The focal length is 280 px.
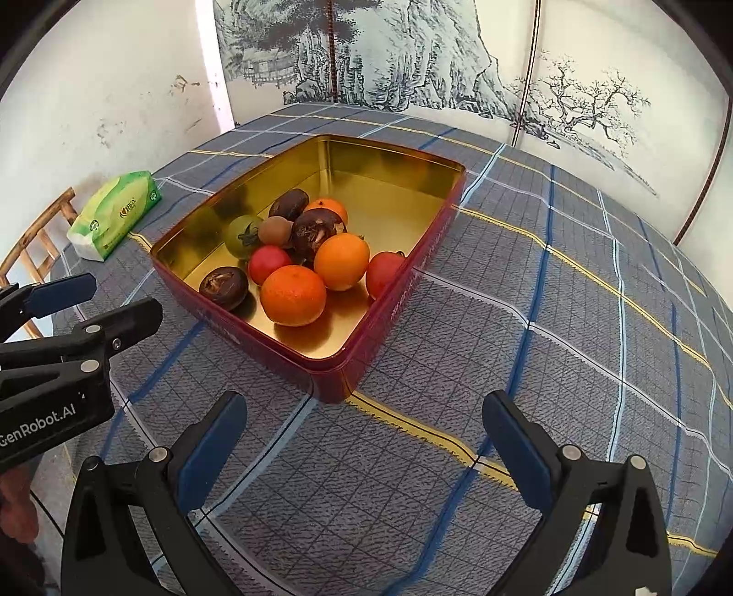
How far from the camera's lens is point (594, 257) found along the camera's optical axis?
0.24 m

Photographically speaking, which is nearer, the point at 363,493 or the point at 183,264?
the point at 363,493

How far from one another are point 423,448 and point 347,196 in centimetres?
24.4

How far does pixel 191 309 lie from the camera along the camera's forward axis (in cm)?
17.5

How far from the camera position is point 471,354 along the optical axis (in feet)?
0.56

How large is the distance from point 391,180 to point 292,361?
0.801 feet

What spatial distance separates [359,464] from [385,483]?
0.056 ft

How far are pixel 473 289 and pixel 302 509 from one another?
0.19 meters

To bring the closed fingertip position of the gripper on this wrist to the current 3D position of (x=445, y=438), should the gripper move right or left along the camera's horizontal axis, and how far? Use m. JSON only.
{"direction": "right", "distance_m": 0.044}

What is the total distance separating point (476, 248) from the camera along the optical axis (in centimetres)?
23.5

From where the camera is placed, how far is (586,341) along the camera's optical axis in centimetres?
17.4

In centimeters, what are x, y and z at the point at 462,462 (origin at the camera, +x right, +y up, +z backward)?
(5.3, -8.2, -13.1)

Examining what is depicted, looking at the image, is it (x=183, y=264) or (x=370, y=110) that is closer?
(x=183, y=264)

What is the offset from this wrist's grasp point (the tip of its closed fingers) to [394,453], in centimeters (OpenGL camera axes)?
(1.5, -3.9, -0.6)

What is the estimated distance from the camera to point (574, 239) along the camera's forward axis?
0.827 ft

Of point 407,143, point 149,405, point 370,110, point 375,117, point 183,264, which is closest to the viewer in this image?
point 149,405

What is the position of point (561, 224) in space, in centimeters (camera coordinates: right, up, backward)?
(23.7, 10.4, -26.7)

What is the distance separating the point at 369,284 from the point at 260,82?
93.6 cm

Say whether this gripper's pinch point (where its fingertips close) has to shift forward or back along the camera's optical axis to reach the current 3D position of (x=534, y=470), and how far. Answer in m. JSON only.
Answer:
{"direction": "back", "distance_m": 0.069}

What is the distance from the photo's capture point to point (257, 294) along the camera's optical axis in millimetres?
200

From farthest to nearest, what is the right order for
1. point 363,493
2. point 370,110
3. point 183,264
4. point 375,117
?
point 370,110, point 375,117, point 183,264, point 363,493

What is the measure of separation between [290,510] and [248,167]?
1.316 feet

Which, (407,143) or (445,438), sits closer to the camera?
(445,438)

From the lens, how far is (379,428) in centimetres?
14.4

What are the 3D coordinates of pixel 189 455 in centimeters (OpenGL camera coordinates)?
(-4.9, -4.0, -6.0)

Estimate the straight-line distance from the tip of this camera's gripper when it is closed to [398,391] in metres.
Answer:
0.04

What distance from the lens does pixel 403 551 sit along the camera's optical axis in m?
0.10
